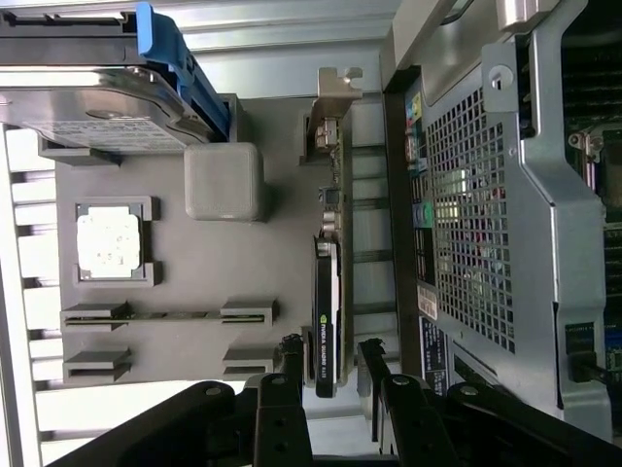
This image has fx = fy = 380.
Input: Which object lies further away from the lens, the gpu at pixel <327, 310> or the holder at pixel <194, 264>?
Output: The holder, by depth.
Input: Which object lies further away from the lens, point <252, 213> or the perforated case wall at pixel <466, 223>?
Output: The perforated case wall at pixel <466, 223>, by depth.
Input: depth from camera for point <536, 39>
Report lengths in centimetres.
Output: It's roughly 13.5cm from the lens.
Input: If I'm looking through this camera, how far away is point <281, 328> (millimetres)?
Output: The depth is 288mm.
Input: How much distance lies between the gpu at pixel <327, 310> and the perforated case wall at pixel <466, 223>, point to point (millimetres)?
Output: Looks like 86mm.
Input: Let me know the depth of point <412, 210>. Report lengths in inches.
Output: Roughly 10.7in from the viewpoint.
